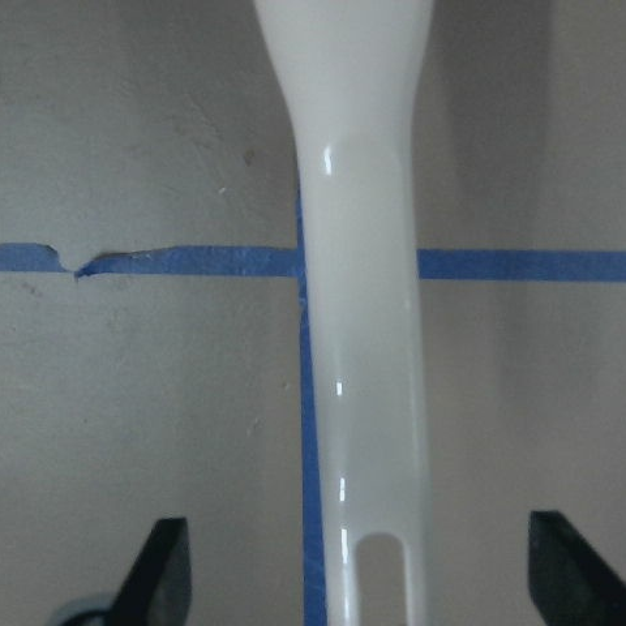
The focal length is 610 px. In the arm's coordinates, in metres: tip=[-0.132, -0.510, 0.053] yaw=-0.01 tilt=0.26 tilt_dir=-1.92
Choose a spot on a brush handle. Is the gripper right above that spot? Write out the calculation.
Brush handle: at (347, 58)
Where the gripper would land: (358, 425)
Error right in the image ≈ -0.002 m
Error up in the image ≈ 0.116 m
Image right, in the arm's axes = (cos(yaw), sin(yaw)) = (cos(-0.01), sin(-0.01)) = (1.000, -0.010)
Image up, in the arm's axes = (-sin(yaw), cos(yaw)) = (0.010, 1.000)
Move = error right × image right + error up × image up = -0.002 × (1.000, -0.010) + 0.116 × (0.010, 1.000) = (-0.001, 0.116) m
New position = tip + move = (-0.132, -0.510) + (-0.001, 0.116) = (-0.133, -0.394) m
Length of the move = √((-0.001)² + 0.116²) = 0.116 m
Lined up (within 0.02 m)? 0.116 ≥ 0.02, so no
